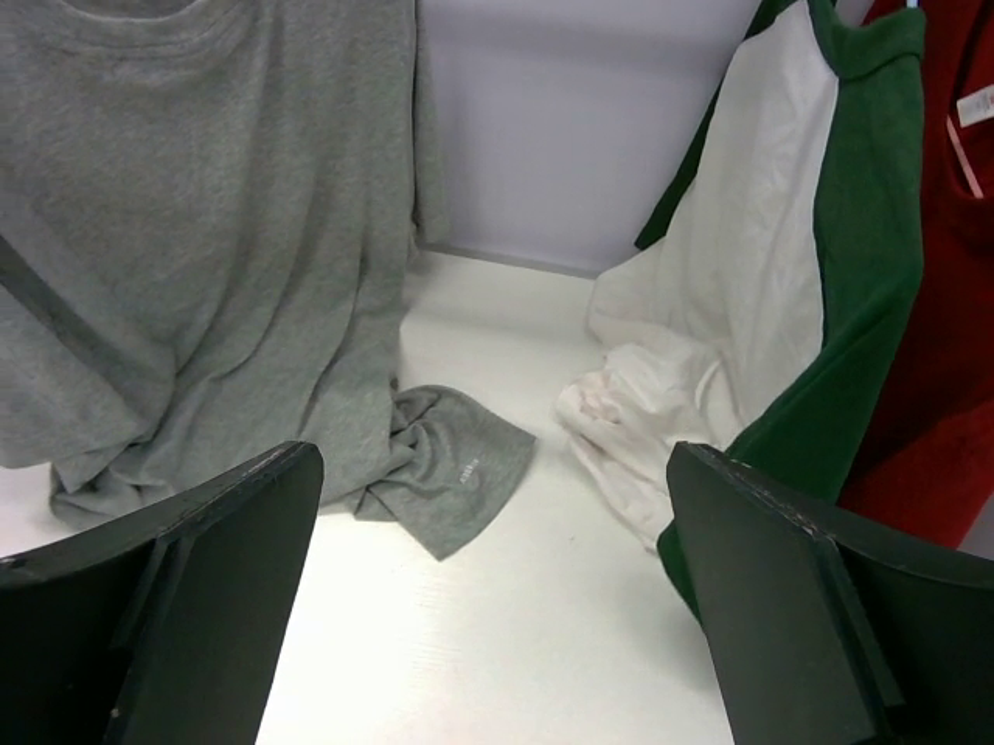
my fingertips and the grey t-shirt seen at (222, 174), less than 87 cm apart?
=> yes
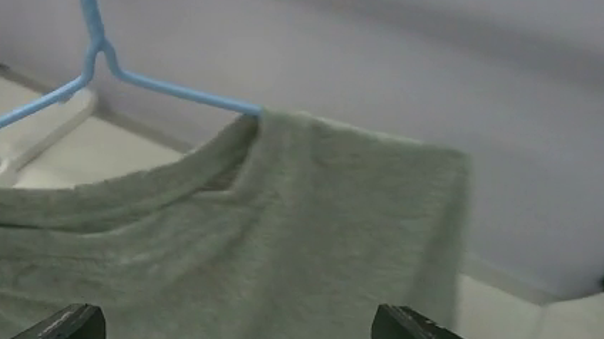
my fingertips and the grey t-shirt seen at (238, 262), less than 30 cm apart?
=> yes
